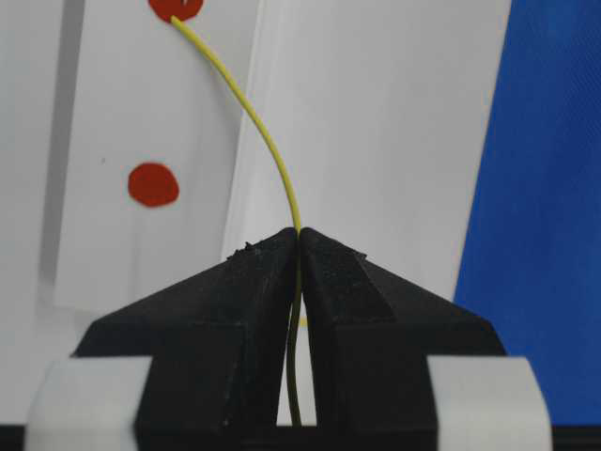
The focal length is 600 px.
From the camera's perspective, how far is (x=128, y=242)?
0.663 feet

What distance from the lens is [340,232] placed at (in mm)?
227

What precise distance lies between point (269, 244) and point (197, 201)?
68 millimetres

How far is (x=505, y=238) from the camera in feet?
0.754

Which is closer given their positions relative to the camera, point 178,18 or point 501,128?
point 178,18

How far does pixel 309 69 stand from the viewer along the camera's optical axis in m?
0.215

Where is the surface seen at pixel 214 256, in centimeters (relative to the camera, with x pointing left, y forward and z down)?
(2.6, 20.4, 1.2)

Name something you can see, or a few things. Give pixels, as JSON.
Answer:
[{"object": "solder", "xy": [254, 121]}]

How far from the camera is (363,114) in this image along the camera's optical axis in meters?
0.219

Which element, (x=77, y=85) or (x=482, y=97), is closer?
(x=77, y=85)

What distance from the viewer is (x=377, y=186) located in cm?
22.5

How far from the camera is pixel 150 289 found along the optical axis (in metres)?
0.205

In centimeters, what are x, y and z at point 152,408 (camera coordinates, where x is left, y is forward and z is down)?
(1.5, 6.3, 2.0)

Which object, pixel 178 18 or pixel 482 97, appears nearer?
pixel 178 18

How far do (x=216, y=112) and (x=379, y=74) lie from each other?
64 millimetres

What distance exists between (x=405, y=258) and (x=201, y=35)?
4.36 inches

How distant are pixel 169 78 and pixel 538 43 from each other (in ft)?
0.433

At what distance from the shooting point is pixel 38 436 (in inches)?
2.46
